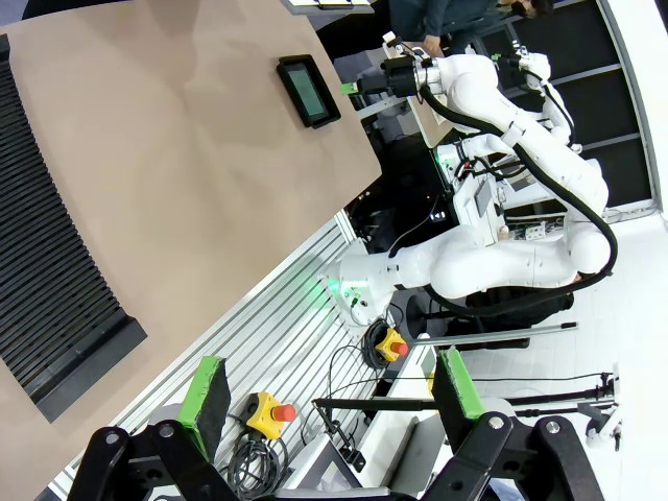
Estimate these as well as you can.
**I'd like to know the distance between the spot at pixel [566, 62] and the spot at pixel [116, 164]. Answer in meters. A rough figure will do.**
4.86 meters

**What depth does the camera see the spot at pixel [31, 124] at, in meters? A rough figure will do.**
0.38 meters

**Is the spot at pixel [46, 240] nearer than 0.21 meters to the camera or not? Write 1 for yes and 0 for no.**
0

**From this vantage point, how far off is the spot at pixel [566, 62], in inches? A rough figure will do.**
138 inches

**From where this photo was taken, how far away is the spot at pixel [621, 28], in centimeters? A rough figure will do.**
283 centimeters

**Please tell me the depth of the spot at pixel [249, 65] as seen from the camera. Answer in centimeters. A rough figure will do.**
74 centimeters

